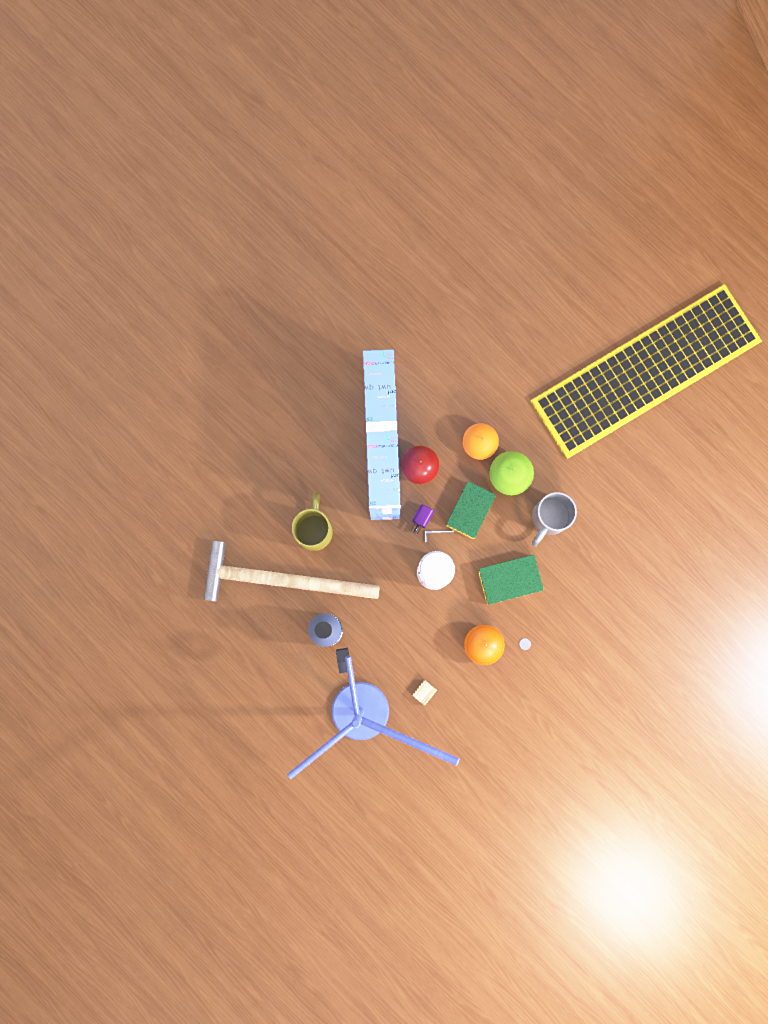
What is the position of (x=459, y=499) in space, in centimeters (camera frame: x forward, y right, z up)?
(208.2, 14.0, 2.3)

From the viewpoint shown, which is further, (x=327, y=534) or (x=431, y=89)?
(x=431, y=89)

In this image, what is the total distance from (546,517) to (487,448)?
6.88 inches

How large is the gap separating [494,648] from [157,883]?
74.6 cm

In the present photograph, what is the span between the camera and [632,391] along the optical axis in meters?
2.115

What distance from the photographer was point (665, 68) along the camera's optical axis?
219.8 cm

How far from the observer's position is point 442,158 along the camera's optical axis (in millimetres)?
2182

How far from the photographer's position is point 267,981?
202.3 centimetres

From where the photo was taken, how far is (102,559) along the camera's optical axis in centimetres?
210.4

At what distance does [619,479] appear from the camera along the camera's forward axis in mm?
2114

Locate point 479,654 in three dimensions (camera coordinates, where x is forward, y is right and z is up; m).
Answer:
(2.020, 0.171, -0.256)

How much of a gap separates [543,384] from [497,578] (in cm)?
38.2

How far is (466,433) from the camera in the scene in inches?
81.86

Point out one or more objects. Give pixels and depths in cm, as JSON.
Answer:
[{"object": "sponge", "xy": [470, 510], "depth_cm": 208.0}]

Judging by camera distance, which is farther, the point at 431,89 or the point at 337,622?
the point at 431,89

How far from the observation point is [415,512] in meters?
2.110

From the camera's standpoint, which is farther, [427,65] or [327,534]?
[427,65]

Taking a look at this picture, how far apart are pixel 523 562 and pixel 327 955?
79.3cm
